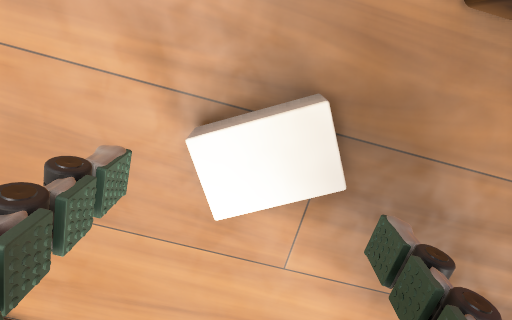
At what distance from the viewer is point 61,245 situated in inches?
3.98

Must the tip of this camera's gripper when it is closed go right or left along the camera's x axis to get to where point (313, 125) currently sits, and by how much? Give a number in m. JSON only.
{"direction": "right", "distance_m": 0.035}

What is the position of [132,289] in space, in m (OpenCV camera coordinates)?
(-0.106, 0.111, 0.274)

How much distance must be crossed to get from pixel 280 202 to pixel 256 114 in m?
0.06

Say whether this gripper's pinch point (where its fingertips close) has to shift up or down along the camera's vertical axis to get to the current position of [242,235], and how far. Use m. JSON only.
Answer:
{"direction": "down", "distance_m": 0.040}

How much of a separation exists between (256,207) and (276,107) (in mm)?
67

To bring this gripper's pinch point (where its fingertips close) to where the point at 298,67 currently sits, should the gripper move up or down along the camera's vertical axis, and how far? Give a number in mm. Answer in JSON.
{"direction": "up", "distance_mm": 80}

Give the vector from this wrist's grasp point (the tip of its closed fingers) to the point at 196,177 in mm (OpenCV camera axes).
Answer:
(-43, -7, 88)

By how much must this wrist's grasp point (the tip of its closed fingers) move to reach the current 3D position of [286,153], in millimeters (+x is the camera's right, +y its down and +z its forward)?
(20, -24, 48)

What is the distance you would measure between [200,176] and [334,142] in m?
0.09

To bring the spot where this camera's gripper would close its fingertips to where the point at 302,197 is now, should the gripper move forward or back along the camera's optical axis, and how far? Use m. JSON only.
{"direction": "forward", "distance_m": 0.058}

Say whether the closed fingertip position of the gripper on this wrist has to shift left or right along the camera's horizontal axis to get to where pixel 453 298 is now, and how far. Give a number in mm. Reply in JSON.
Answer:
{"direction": "right", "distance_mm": 63}

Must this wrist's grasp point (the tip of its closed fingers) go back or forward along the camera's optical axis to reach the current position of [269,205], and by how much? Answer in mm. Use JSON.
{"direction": "forward", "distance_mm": 61}

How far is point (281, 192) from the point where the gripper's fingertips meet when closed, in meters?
0.06

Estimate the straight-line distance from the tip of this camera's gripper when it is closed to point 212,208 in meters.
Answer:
0.07

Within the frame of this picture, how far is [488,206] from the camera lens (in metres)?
0.24

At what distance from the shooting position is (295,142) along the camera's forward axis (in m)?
0.19

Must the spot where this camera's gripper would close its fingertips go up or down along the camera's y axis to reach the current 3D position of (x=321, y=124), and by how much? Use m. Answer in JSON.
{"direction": "up", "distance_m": 0.041}

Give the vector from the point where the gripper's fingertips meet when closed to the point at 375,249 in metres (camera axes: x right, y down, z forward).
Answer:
(0.056, 0.021, -0.002)

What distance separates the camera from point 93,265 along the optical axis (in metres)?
0.27
